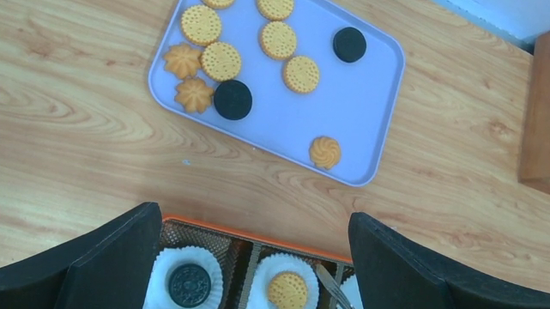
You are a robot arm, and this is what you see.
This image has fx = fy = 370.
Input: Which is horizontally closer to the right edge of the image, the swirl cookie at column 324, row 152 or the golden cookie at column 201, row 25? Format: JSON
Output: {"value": "the swirl cookie"}
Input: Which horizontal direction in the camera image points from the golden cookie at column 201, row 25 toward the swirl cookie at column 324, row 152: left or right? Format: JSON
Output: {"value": "right"}
